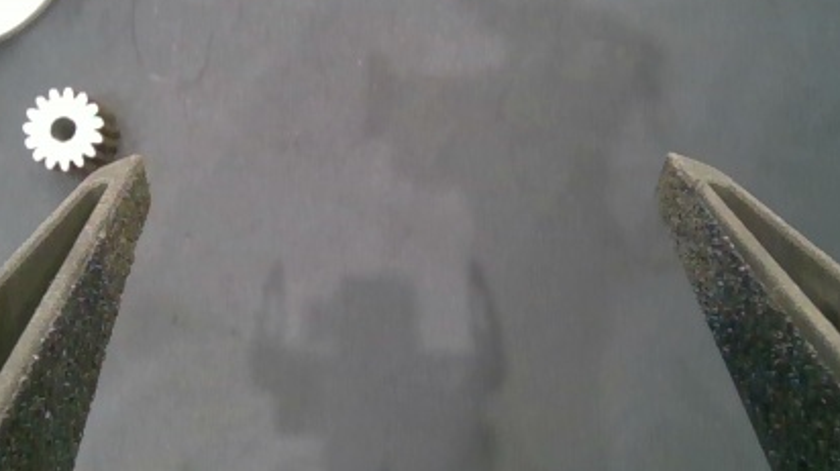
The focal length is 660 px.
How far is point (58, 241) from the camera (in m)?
0.101
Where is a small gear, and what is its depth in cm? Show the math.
Pixel: (72, 141)
Edges: (28, 135), (113, 123)
Span in pixels = √((113 − 28)² + (135 − 123)²) = 86 px
Real span ≈ 4.3 cm
Depth = focal length × real span / span in pixels = 660 × 4.3 / 86 = 33.0 cm
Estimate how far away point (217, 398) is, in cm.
35.4
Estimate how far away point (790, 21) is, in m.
0.357
